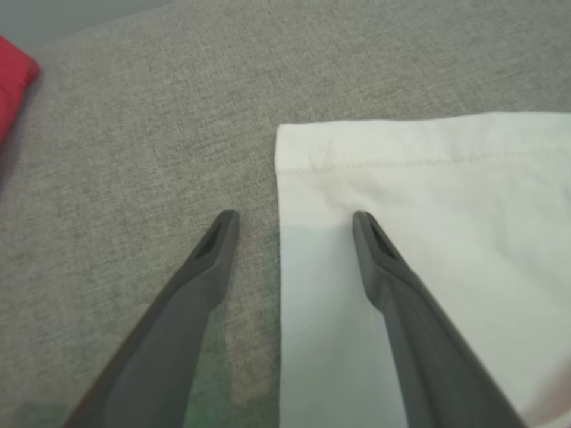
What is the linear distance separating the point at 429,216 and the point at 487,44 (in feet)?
0.283

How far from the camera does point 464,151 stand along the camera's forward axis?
10.2cm

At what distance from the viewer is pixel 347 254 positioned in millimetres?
93

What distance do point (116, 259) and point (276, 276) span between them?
0.170 ft

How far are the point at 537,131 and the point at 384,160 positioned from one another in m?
0.061

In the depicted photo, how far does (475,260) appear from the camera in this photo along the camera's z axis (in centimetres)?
9.2

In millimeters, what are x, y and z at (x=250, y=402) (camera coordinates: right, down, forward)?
(-10, 53, 82)

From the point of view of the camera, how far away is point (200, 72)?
116mm

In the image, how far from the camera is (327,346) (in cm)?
8.6

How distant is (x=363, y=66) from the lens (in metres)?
0.115

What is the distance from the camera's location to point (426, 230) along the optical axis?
94mm

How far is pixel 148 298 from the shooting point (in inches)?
3.52

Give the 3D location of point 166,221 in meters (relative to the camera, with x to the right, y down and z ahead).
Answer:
(-0.040, 0.002, 0.096)

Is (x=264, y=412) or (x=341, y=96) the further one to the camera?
(x=341, y=96)

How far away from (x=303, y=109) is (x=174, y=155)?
0.051 meters

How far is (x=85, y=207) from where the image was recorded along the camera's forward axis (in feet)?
0.323

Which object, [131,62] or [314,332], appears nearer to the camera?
[314,332]

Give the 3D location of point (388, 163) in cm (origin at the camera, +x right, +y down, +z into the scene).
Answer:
(3.6, -1.8, 10.2)

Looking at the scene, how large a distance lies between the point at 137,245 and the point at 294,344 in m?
0.058

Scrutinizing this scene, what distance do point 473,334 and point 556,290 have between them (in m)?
0.033

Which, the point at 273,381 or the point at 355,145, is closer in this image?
the point at 273,381
